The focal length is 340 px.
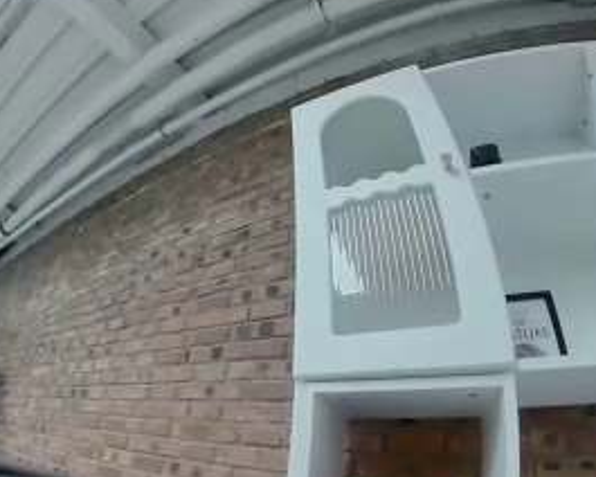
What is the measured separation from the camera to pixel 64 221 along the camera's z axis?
77.35 inches

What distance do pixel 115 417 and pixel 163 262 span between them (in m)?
0.624

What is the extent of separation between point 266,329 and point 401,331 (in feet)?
1.705

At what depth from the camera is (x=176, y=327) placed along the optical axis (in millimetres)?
1046

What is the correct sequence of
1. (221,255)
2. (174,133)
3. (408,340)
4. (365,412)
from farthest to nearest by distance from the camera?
(174,133) > (221,255) > (365,412) > (408,340)

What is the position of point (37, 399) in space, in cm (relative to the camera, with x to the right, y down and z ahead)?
(-119.9, 69.1, 114.1)

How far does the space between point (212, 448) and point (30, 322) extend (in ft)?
4.967

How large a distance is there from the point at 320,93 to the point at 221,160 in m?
0.486

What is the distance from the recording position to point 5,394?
1.270 metres

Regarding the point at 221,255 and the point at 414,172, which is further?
the point at 221,255

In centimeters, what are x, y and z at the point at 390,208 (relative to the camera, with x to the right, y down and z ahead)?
(15.1, -5.2, 60.4)

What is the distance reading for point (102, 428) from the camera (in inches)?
36.04

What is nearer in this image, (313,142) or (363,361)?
(363,361)

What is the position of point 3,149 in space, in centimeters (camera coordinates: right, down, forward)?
(-188.1, -77.4, 184.1)

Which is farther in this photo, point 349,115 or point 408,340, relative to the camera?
point 349,115

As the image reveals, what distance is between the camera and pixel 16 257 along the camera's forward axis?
213.5 cm

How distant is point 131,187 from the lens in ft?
5.651

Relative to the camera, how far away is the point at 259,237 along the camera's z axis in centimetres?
112.5

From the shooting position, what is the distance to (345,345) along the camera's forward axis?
0.483 meters

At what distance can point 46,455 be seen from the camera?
0.933 metres

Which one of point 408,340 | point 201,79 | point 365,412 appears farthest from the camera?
point 201,79

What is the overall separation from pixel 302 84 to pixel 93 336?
1.384 m

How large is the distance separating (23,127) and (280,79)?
1.600 meters
